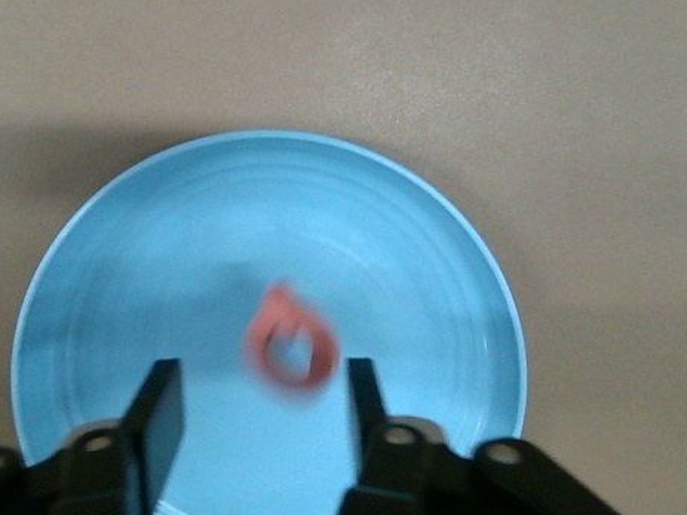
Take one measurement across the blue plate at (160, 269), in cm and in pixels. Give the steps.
Real span ≈ 19.0 cm
Opposite edges: (17, 330), (520, 330)
Apparent span = 520 − 17 = 503 px
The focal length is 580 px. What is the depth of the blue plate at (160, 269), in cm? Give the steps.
Depth = focal length × real span ÷ apparent span = 580 × 19.0 ÷ 503 = 21.9 cm
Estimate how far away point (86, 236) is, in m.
0.219
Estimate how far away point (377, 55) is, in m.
0.234
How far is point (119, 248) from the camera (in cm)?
23.0
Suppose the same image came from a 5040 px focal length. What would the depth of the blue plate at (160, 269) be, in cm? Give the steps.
Depth = focal length × real span ÷ apparent span = 5040 × 19.0 ÷ 503 = 190.4 cm
